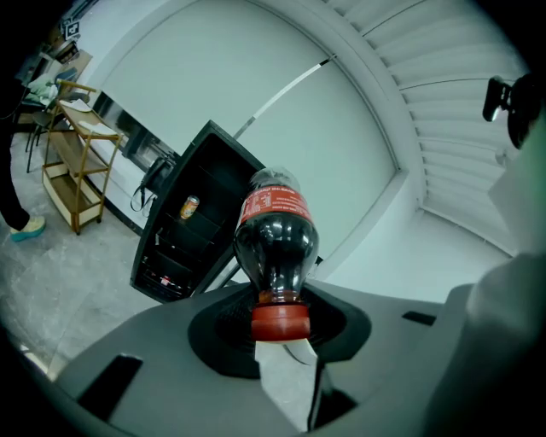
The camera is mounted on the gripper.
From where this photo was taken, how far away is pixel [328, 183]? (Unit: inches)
48.9 in
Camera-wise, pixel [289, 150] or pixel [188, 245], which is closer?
Pixel [188, 245]
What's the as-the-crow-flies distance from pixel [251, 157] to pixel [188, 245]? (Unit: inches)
29.7 in
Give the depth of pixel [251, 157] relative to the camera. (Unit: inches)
18.0 in
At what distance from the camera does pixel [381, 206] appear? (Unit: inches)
55.7 in
